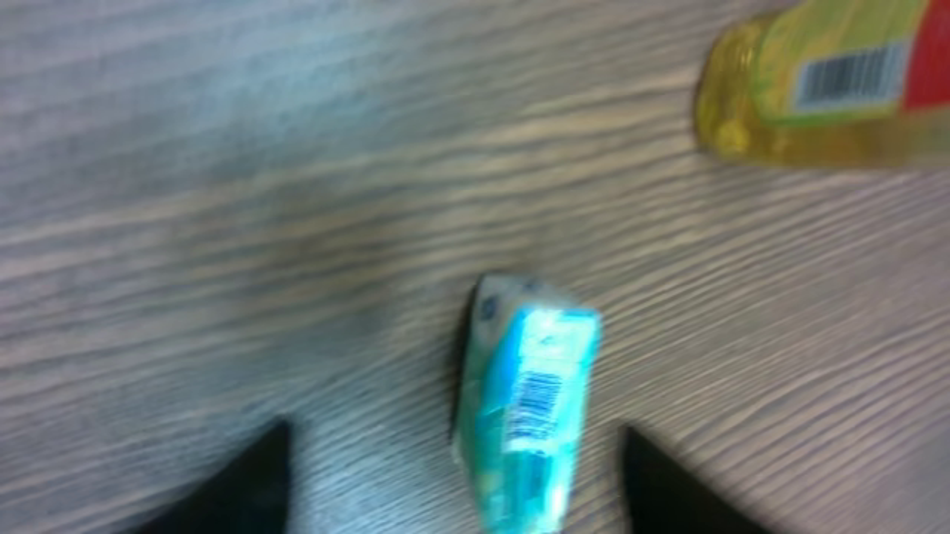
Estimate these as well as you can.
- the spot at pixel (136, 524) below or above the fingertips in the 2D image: below
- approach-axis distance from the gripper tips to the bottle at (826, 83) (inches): 3.5
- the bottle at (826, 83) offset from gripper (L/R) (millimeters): right: 112
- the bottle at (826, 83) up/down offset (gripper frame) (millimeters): up: 61
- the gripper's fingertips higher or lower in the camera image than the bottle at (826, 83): lower
